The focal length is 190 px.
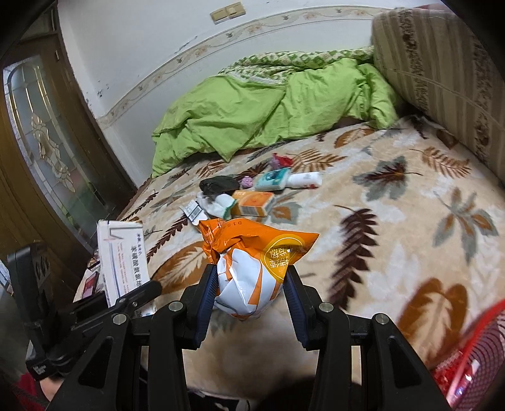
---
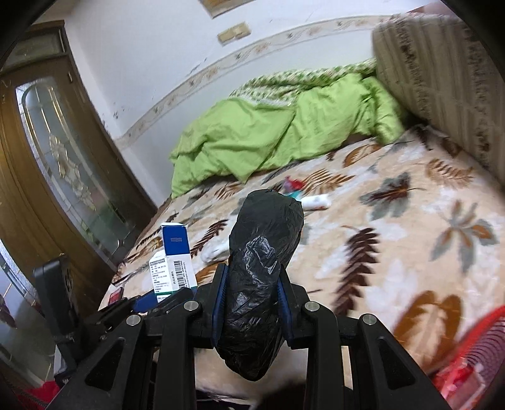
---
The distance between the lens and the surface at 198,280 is 38.6 cm.
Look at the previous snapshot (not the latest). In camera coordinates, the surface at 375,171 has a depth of 32.4 cm.
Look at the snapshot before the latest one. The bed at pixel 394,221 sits 22.4 cm from the camera.
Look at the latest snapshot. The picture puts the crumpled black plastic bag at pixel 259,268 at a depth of 9.9 cm.
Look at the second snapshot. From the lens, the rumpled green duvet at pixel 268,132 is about 65.9 cm away.
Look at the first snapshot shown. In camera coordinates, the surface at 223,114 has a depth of 60.5 cm.
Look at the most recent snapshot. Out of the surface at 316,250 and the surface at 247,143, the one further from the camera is the surface at 247,143.
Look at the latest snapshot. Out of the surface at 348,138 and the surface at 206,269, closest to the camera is the surface at 206,269.
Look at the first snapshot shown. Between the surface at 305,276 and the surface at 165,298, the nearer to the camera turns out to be the surface at 305,276.
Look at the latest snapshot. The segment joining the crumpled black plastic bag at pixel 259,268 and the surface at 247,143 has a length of 63.4 cm.
